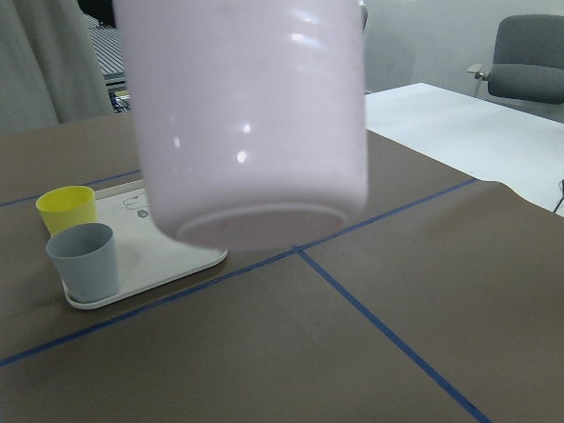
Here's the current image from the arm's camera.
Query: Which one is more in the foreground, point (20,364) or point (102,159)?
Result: point (20,364)
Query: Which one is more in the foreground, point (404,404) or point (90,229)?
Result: point (404,404)
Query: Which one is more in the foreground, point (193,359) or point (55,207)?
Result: point (193,359)
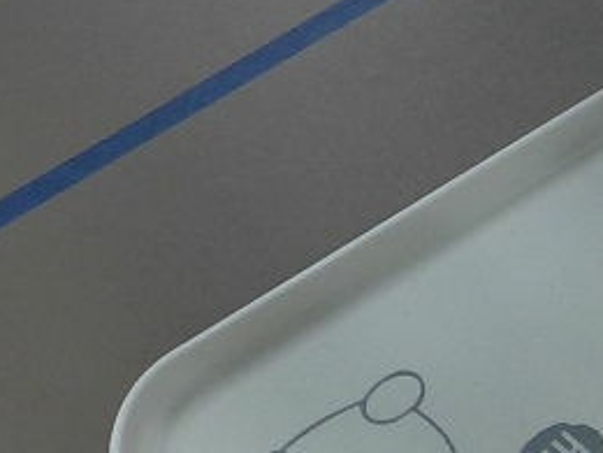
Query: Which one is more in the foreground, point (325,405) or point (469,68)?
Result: point (325,405)
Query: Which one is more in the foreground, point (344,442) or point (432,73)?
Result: point (344,442)
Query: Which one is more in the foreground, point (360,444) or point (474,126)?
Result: point (360,444)
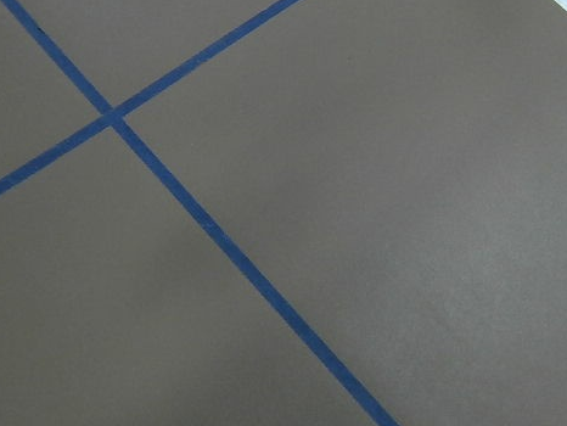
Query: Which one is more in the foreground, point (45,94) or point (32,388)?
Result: point (32,388)
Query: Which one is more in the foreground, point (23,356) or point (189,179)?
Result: point (23,356)
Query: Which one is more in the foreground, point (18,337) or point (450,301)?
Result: point (18,337)
